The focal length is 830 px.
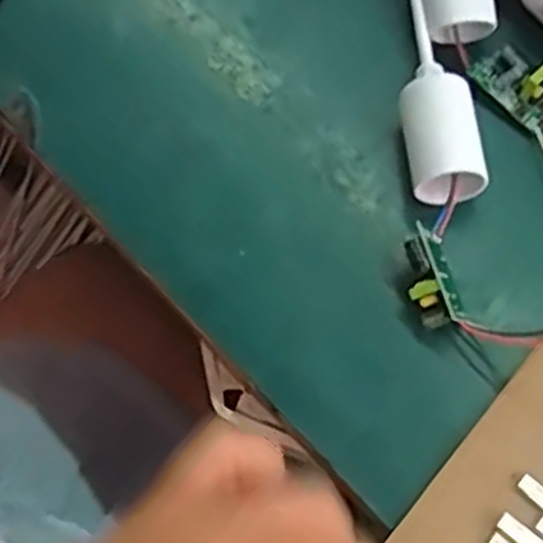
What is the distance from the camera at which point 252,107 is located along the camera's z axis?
1.137 feet

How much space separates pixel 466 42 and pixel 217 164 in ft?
0.386

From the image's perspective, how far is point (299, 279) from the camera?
31.9 cm

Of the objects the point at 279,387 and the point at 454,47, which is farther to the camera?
the point at 454,47

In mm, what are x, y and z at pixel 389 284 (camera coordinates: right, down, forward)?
(45, 5, 317)

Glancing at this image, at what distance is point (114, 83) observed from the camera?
356mm

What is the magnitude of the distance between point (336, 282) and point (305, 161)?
5.2 cm

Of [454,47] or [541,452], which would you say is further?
[454,47]

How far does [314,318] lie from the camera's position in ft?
1.031

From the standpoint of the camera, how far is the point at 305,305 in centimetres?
31.6

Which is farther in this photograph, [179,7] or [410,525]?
[179,7]

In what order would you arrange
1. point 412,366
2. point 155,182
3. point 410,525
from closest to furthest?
point 410,525
point 412,366
point 155,182

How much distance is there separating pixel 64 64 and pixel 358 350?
173mm

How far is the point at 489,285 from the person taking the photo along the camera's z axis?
0.312 metres

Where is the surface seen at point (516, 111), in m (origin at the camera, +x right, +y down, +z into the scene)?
(0.100, -0.065, 0.334)

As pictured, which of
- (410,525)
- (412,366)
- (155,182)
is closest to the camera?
(410,525)

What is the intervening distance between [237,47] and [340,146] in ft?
0.211

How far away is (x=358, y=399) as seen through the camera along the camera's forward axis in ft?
0.990

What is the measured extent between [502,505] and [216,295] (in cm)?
12.9

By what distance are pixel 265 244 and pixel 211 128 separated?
0.186 ft

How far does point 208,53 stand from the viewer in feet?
1.174

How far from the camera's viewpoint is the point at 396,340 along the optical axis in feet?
1.015

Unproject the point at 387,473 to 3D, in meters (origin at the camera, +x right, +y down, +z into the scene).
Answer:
(0.041, 0.072, 0.288)
